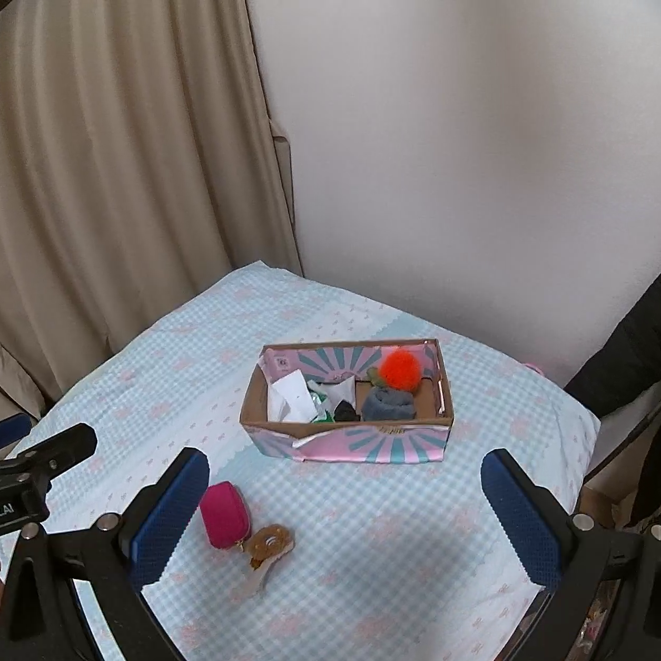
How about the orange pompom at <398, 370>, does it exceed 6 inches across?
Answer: No.
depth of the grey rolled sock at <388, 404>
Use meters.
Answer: Maybe 0.498 meters.
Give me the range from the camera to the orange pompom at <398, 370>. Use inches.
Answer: Approximately 20.7 inches.
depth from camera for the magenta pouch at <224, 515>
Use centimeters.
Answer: Depth: 43.2 centimeters.
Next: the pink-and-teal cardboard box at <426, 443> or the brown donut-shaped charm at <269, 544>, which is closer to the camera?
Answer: The brown donut-shaped charm, I think.
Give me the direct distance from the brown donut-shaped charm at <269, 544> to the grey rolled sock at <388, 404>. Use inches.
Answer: Approximately 10.8 inches.
